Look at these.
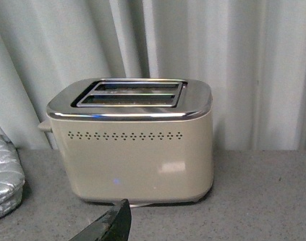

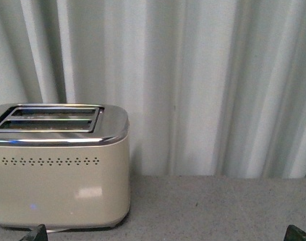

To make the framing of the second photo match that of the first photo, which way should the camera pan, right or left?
Left
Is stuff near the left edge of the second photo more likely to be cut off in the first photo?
No
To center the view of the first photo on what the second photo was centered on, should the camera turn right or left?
Right
